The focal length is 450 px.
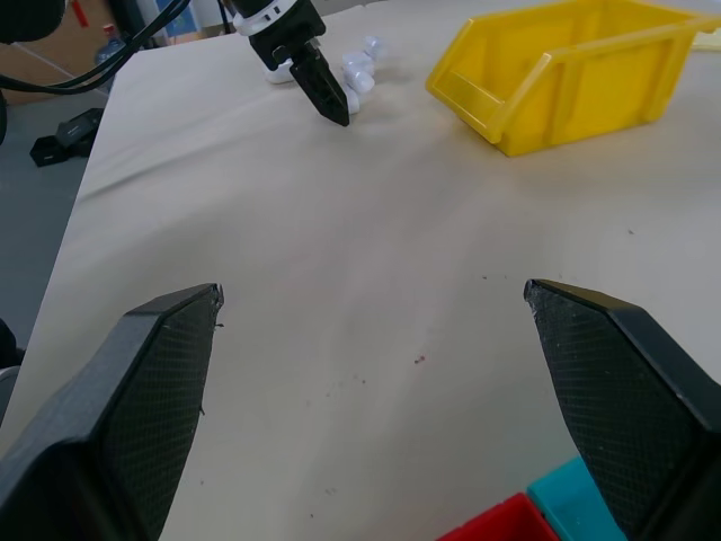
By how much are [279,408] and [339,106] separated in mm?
291

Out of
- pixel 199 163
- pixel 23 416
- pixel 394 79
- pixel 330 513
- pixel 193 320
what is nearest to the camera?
pixel 193 320

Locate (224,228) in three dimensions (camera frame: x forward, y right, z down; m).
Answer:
(0.317, -0.092, -0.029)

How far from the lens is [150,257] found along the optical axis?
303mm

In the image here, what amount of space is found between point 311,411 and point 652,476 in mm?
157

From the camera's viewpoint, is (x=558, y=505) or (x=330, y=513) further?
(x=330, y=513)

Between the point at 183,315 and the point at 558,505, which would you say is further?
the point at 558,505

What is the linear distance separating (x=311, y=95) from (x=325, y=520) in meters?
0.34

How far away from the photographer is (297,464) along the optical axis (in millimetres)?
185

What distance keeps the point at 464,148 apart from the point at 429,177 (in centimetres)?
5.3

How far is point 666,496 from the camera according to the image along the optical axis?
61 mm

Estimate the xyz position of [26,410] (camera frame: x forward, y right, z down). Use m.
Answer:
(0.223, -0.166, 0.071)

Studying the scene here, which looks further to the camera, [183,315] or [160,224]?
[160,224]

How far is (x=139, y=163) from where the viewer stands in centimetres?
40.9

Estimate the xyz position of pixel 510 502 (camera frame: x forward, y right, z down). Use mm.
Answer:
(131, 46, 69)

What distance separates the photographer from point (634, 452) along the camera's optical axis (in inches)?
2.62

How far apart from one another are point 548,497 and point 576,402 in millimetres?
78

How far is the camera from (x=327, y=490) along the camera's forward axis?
0.18m

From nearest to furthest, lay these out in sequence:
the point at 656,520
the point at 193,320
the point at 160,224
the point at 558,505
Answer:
1. the point at 656,520
2. the point at 193,320
3. the point at 558,505
4. the point at 160,224

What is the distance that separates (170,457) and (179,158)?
1.256 feet

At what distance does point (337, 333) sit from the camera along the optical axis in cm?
23.5

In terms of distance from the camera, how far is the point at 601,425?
75mm

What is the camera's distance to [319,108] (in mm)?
409
